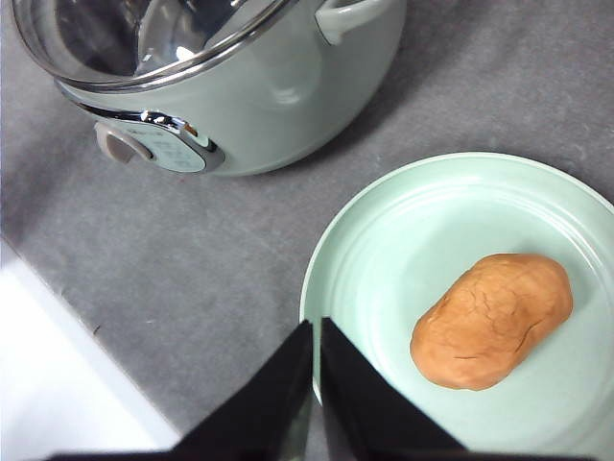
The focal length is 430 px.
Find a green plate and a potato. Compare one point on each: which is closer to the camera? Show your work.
Green plate: pixel (395, 249), depth ≈ 29.4 cm
Potato: pixel (510, 300), depth ≈ 21.5 cm
Compare the depths: 21.5 < 29.4
Closer: potato
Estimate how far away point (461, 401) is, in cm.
25.9
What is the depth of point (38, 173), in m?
0.436
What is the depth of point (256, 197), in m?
0.347
